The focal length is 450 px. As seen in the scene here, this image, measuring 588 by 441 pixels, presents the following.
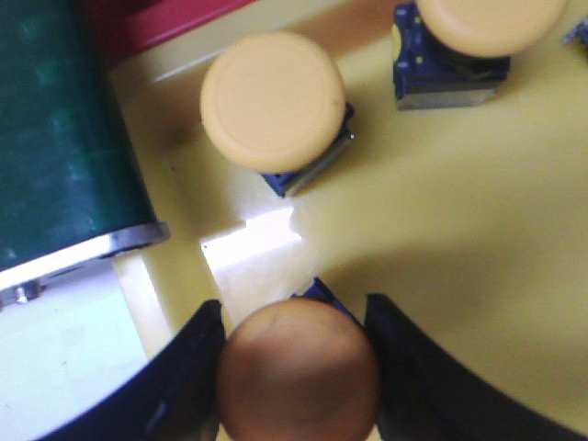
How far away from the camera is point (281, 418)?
0.302 feet

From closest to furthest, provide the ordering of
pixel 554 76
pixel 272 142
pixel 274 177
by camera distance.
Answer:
pixel 272 142 → pixel 274 177 → pixel 554 76

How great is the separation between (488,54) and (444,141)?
72 millimetres

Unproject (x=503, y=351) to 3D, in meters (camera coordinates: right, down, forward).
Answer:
(0.084, 0.056, 0.181)

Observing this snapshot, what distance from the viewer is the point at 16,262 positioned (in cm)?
13.0

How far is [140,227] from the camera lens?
5.22 inches

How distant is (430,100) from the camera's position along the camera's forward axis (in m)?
0.17

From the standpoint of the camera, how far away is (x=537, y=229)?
18.2 cm

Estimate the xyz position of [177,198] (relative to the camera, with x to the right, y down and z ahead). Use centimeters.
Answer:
(-4.9, -0.5, 19.5)

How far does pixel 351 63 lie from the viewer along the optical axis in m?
0.19

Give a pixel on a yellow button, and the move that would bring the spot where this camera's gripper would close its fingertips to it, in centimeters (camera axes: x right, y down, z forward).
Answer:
(299, 372), offset (-0.1, 0.2, -2.2)

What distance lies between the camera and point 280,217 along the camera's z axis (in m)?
0.19

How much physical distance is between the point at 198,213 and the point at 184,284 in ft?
0.11

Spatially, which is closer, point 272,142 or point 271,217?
point 272,142

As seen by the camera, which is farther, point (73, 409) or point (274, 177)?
point (73, 409)

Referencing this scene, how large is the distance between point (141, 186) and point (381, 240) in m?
0.10

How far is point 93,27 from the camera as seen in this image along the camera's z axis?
0.15 m

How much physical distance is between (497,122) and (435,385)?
5.60 inches
